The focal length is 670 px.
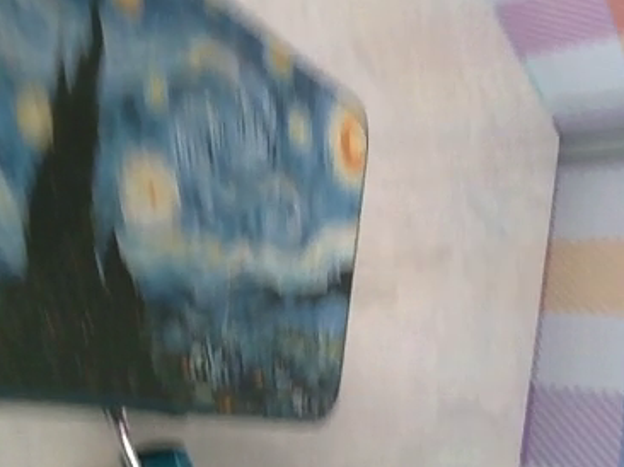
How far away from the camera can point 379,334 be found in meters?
0.447

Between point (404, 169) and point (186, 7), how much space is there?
0.305 metres

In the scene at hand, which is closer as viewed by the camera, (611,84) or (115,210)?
(115,210)

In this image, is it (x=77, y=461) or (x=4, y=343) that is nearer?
(x=4, y=343)

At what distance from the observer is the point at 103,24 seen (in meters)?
0.171

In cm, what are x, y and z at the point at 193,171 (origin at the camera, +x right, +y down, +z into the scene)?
(-3.5, -1.8, 19.8)

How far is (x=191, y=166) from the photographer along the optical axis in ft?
0.647

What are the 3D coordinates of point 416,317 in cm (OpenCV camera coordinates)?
(7.4, 6.1, 49.4)

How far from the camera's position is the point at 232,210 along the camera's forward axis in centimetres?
21.2

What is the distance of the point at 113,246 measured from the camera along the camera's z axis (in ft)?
0.564

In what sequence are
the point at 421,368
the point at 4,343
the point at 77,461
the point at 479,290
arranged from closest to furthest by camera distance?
1. the point at 4,343
2. the point at 77,461
3. the point at 421,368
4. the point at 479,290

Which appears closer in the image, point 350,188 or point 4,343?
point 4,343

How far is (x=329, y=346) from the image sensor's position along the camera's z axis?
0.843ft

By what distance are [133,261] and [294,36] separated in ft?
0.768

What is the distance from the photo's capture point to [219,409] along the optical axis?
203mm

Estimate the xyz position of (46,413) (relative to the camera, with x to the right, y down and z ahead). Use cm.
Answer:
(-9.8, 6.7, 23.4)

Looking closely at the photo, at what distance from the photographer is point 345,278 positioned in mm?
268

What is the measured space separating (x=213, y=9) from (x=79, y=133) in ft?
0.223

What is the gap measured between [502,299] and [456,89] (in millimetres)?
203

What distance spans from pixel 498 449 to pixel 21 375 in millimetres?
564

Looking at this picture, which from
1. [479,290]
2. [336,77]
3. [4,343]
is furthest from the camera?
[479,290]

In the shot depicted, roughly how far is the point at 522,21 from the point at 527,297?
0.272 metres

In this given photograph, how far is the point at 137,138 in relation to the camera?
0.589 feet
